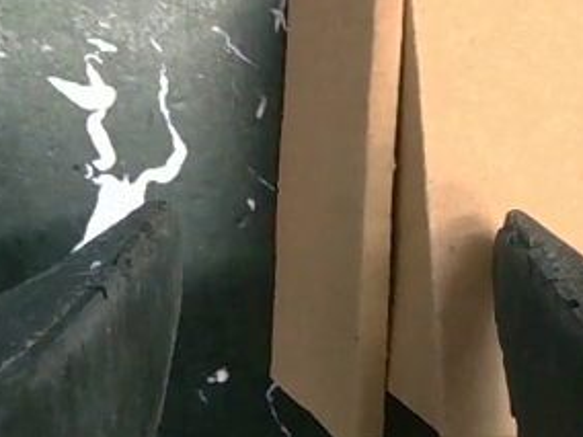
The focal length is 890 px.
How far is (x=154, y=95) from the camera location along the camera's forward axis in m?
0.195

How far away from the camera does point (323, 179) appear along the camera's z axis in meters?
0.176

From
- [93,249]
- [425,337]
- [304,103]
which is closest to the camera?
[93,249]

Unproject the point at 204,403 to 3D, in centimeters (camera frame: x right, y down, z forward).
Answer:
(-1.9, 4.1, 20.6)

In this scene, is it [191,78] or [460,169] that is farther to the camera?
[191,78]

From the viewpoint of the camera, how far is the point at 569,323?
0.099 m

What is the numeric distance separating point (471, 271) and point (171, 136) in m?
0.079

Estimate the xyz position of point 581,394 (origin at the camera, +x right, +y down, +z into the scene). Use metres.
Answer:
(0.031, 0.019, 0.094)

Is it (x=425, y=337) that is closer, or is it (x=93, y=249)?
(x=93, y=249)

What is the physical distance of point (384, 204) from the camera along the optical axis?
0.512 feet

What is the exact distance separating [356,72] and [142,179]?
5.9 cm

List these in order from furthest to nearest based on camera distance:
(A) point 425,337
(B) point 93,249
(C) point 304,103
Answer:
1. (C) point 304,103
2. (A) point 425,337
3. (B) point 93,249

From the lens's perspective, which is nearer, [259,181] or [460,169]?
[460,169]

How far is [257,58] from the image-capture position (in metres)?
0.202

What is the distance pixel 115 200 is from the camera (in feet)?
0.639

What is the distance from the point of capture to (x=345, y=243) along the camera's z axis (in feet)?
0.537

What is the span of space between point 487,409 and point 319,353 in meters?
0.039

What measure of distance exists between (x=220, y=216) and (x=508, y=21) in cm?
7.9

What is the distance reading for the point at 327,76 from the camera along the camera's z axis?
0.175 meters

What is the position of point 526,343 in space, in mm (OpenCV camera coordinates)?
(32, 17, 122)

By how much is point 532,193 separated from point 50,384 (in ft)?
0.317

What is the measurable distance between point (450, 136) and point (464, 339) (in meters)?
0.034

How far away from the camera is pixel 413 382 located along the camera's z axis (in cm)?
15.2
